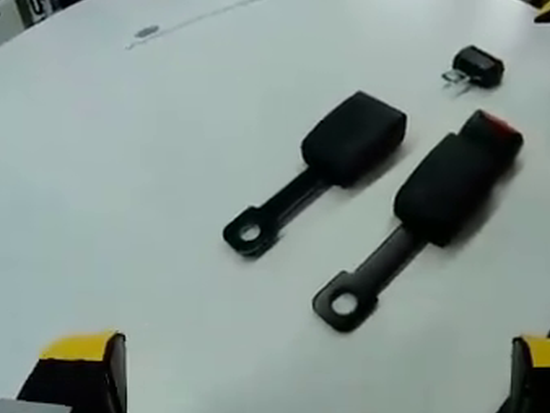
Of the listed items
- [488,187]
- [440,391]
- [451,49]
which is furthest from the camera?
[451,49]

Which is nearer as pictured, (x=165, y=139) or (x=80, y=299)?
(x=80, y=299)

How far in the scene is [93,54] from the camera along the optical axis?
1.413 feet

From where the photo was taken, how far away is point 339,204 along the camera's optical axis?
23.2 cm

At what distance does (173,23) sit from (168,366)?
46.7cm

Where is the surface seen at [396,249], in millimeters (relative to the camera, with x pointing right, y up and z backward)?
(74, -28, -203)

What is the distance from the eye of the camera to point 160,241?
229 mm

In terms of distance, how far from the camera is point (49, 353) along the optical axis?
0.080 m

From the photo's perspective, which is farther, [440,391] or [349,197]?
[349,197]

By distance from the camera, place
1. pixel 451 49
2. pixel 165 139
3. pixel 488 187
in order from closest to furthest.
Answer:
pixel 488 187
pixel 165 139
pixel 451 49

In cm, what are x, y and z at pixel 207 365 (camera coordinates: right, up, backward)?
(-3.9, -8.9, -17.8)

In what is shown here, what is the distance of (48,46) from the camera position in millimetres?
499

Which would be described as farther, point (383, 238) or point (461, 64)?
point (461, 64)

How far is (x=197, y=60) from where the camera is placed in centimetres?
37.0

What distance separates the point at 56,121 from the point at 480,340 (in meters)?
0.446

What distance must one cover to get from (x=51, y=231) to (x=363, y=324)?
0.245 meters

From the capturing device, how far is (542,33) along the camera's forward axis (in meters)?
0.390

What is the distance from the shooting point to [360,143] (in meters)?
0.232

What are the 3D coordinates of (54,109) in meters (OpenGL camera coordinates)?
(-0.276, 0.108, -0.350)

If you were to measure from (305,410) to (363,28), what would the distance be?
0.420 metres

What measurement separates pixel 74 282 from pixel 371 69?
1.102 ft

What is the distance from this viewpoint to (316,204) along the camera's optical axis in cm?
23.4

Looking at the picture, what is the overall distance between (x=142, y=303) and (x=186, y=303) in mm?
30
